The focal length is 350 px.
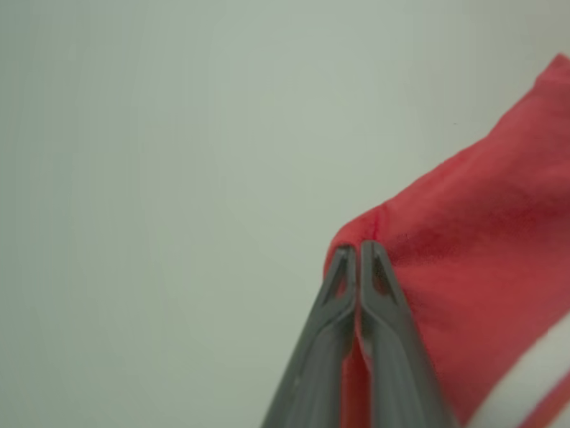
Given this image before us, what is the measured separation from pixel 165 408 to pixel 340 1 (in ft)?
1.987

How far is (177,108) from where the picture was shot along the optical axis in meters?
0.496

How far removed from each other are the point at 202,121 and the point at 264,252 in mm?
191

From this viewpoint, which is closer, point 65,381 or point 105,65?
point 65,381

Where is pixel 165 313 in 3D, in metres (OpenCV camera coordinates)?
(-0.141, 0.121, 0.439)

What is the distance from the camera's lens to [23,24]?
0.512 meters

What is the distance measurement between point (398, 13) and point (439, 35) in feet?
0.241

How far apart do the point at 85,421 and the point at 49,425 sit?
0.110 ft

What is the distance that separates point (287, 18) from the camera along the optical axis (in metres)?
0.538

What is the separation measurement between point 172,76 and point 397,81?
1.036 ft

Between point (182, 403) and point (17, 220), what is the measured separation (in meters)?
0.292

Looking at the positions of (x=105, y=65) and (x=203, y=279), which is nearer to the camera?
(x=203, y=279)

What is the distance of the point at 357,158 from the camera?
491mm

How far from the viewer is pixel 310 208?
478 millimetres

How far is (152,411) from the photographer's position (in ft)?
1.357

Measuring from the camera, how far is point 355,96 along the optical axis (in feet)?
1.657

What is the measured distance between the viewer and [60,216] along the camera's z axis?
1.519 feet

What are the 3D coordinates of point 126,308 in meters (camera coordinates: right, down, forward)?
(-0.184, 0.112, 0.438)

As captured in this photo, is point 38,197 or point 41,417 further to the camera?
point 38,197

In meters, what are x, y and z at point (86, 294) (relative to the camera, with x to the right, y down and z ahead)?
(-0.229, 0.095, 0.441)

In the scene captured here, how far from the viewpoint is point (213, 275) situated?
0.450m
